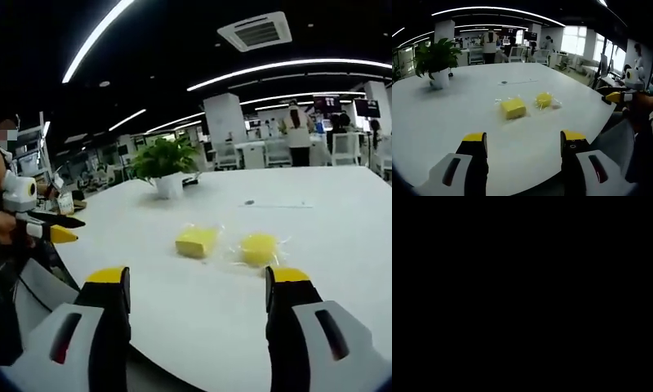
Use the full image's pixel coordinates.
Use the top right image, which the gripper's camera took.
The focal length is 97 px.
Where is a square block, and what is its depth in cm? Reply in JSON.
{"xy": [512, 108], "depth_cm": 36.9}
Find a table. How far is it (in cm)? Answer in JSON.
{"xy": [444, 110], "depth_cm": 33.0}
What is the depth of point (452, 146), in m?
0.202
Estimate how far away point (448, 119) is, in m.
0.294
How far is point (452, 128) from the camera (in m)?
0.263
